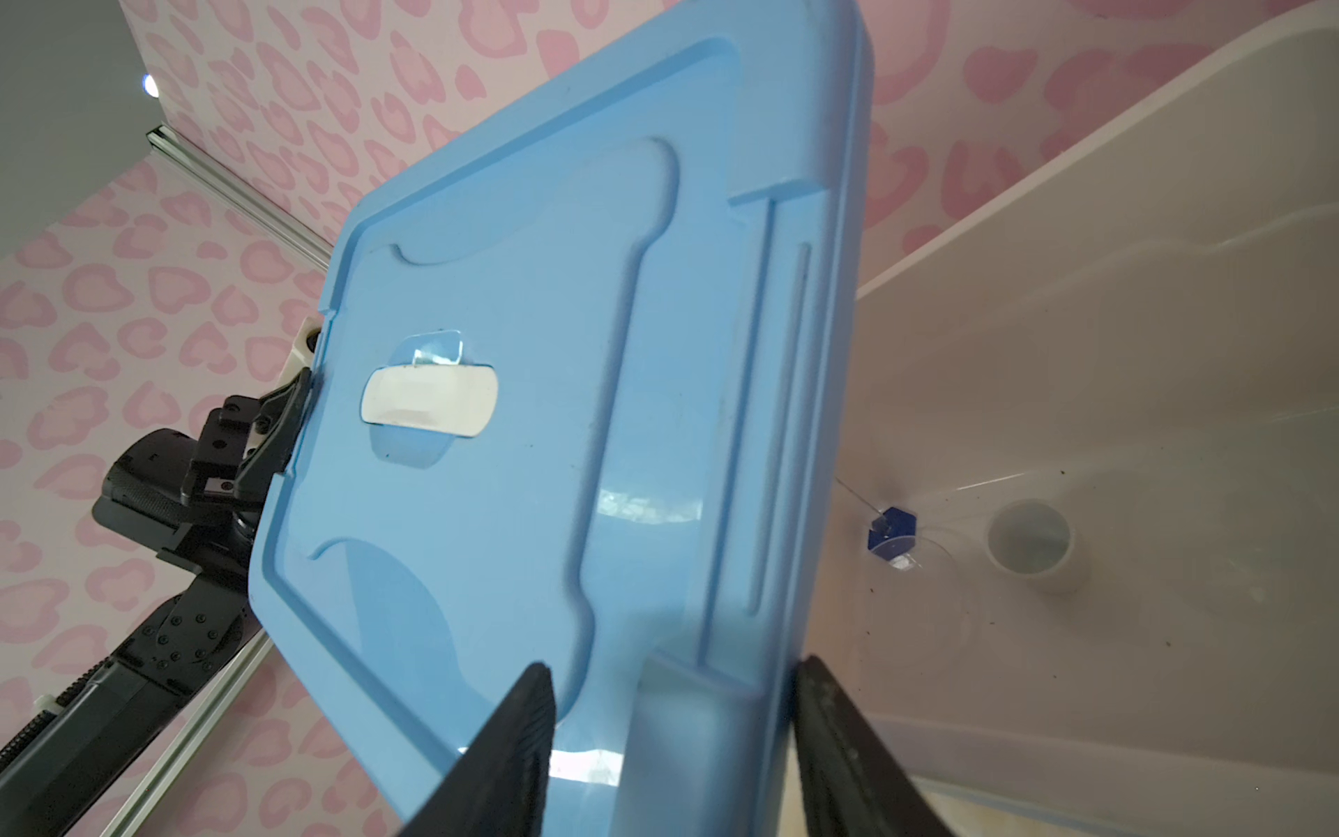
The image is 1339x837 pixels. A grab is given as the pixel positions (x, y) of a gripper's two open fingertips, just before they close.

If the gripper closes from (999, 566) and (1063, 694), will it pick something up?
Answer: No

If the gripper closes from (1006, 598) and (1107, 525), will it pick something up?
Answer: Yes

